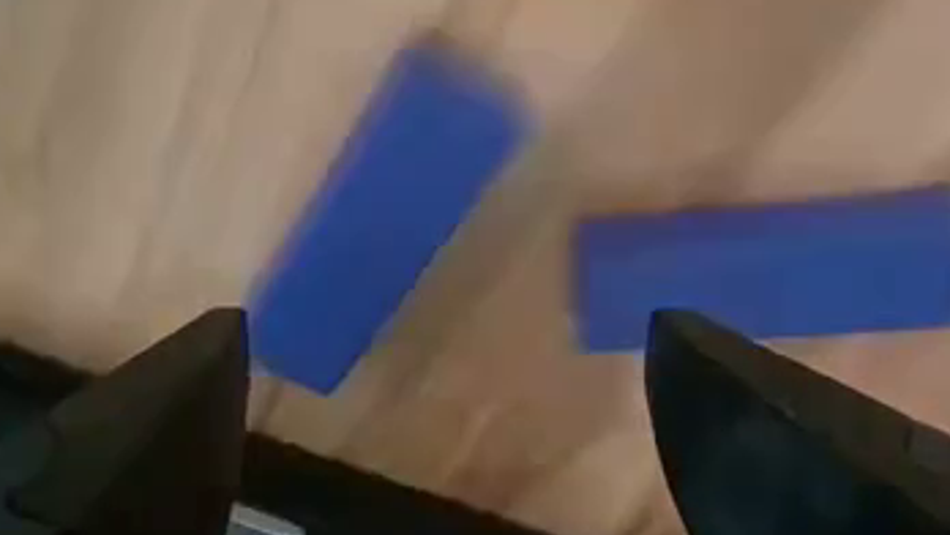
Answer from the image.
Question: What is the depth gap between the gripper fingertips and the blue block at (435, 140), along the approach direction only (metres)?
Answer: 0.062 meters

